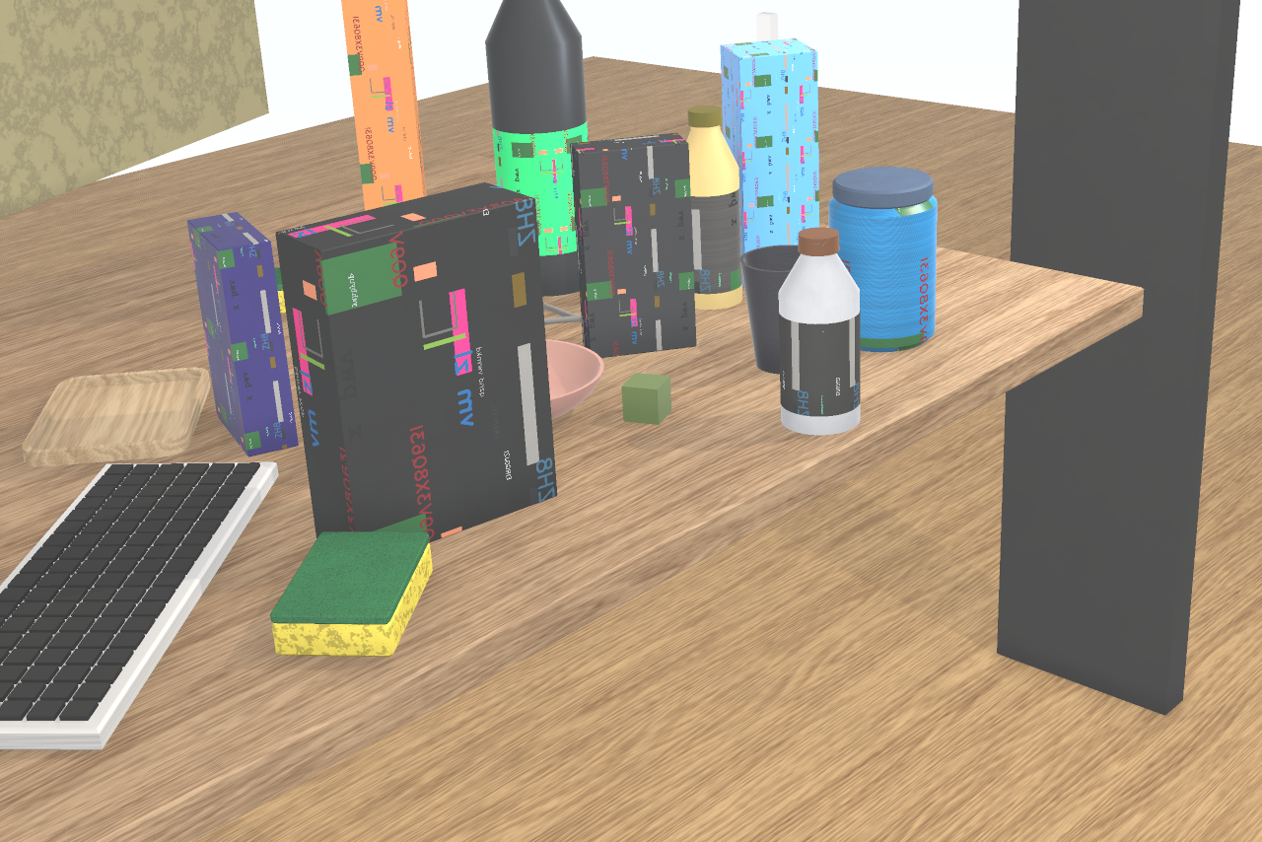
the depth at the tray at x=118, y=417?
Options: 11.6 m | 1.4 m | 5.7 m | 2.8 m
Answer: 1.4 m
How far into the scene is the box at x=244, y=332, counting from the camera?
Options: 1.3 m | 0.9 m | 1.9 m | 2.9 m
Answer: 1.3 m
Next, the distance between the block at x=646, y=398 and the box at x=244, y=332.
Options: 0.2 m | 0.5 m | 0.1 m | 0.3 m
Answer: 0.3 m
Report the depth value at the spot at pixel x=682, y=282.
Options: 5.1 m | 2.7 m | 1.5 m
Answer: 1.5 m
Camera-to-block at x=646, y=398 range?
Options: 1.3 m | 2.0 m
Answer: 1.3 m
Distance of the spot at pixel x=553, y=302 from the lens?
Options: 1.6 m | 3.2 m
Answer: 1.6 m
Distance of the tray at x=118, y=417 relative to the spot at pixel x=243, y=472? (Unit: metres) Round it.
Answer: 0.2 m
